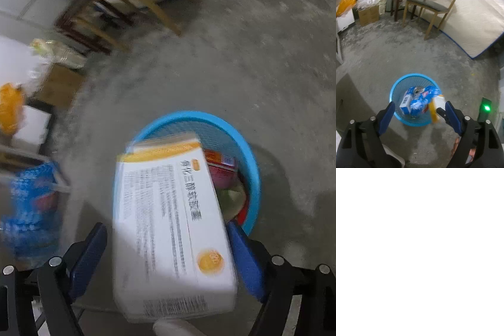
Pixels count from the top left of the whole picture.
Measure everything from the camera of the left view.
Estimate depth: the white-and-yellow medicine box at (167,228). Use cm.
About 9 centimetres from the camera.
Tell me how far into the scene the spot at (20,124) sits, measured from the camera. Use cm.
That's 110 centimetres.
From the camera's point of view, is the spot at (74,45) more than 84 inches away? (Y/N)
N
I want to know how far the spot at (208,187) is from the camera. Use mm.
The depth is 107 millimetres.
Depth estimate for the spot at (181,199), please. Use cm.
10 centimetres, roughly.
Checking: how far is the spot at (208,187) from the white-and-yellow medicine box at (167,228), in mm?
I get 34 millimetres.
